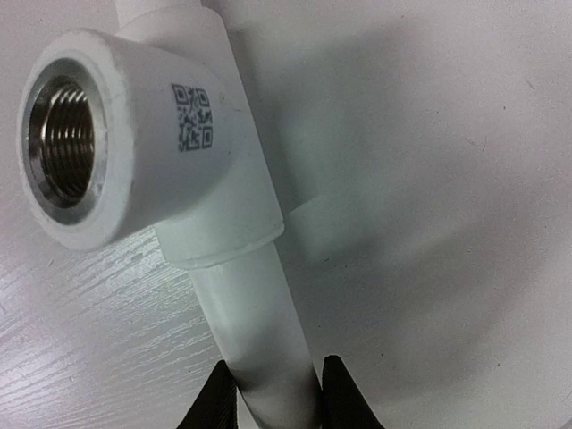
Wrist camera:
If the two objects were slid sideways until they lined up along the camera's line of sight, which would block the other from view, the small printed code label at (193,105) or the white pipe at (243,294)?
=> The small printed code label
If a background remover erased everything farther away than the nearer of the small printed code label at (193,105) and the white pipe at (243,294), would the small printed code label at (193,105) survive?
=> Yes
